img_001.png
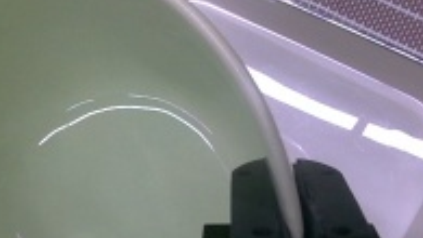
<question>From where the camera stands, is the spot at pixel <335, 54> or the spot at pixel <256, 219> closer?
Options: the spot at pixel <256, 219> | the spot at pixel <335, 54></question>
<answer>the spot at pixel <256, 219></answer>
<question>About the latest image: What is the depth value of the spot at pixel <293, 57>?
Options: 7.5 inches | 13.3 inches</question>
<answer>7.5 inches</answer>
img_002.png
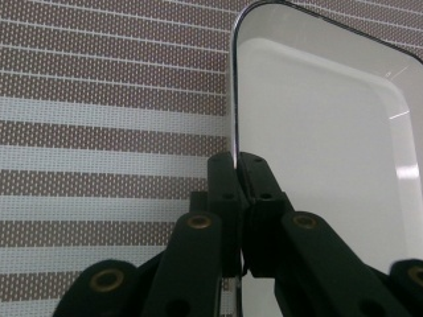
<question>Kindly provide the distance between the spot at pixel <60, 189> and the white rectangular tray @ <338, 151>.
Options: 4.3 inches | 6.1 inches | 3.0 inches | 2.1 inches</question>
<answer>6.1 inches</answer>
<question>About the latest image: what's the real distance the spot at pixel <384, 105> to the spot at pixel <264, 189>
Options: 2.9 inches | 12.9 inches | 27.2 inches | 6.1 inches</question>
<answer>6.1 inches</answer>
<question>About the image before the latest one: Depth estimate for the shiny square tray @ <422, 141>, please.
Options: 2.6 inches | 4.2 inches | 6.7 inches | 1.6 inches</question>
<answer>6.7 inches</answer>
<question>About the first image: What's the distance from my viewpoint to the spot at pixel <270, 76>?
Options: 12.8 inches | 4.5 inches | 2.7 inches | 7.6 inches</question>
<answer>7.6 inches</answer>
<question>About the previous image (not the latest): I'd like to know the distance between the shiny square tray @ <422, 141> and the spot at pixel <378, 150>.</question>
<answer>0.6 inches</answer>
